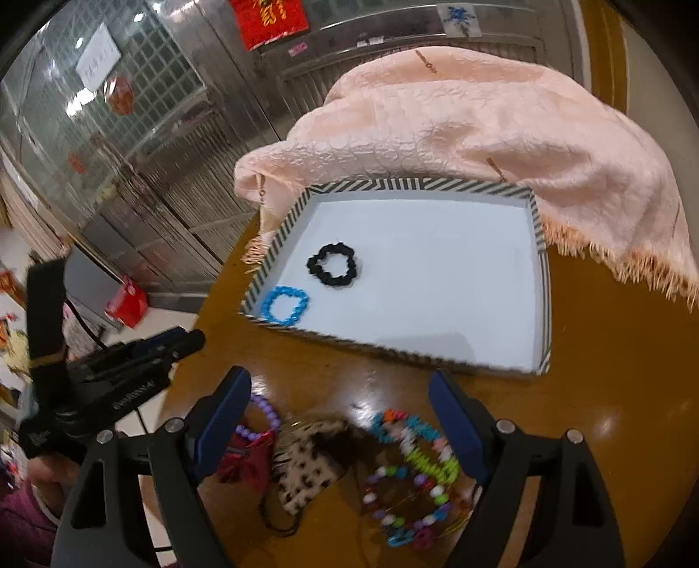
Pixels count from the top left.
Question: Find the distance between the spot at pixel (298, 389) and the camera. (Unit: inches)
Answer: 10.7 inches

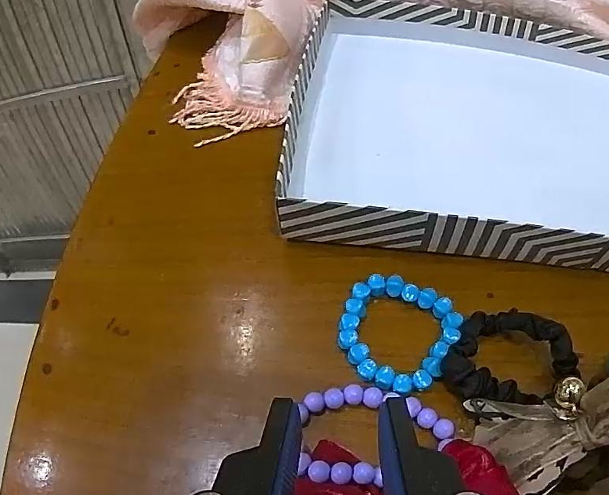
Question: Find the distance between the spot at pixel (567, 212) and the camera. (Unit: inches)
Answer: 10.8 inches

